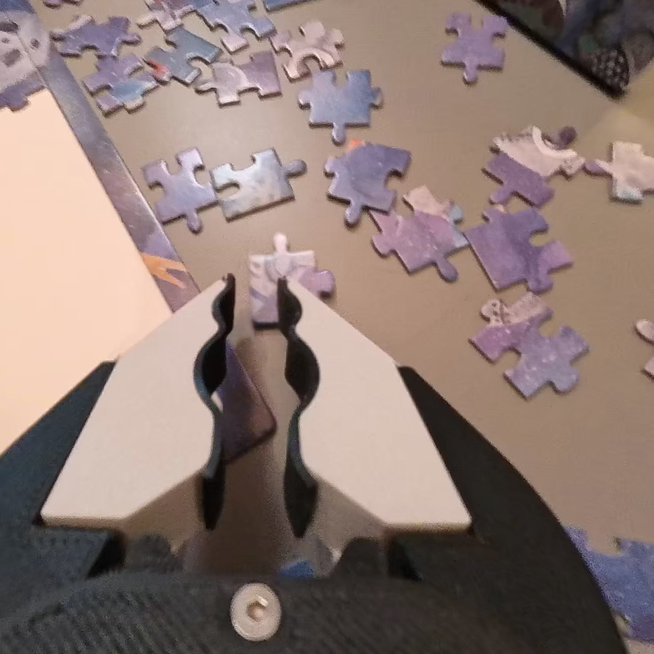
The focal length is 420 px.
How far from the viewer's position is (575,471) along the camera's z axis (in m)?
0.157

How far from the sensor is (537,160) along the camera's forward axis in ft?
0.635

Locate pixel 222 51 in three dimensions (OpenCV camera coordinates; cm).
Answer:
(-5.5, -14.0, 20.6)

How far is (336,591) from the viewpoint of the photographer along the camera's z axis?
5.3 centimetres

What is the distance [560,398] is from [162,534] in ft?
0.476

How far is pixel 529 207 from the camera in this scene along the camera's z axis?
18.6cm

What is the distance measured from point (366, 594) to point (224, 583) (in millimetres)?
17

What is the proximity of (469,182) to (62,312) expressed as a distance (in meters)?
0.178

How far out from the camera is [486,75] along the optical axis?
0.680ft

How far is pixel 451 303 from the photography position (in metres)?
0.172

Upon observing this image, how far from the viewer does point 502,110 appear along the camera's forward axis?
7.93 inches

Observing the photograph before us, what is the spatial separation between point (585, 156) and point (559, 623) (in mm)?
191

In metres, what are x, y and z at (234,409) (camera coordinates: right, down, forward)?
(-0.036, 0.031, 0.153)

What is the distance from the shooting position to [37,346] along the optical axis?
0.503 feet

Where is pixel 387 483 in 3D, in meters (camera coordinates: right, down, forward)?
(0.009, 0.025, 0.072)

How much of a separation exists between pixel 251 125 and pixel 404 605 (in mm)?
194

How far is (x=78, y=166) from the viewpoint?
17.9 cm
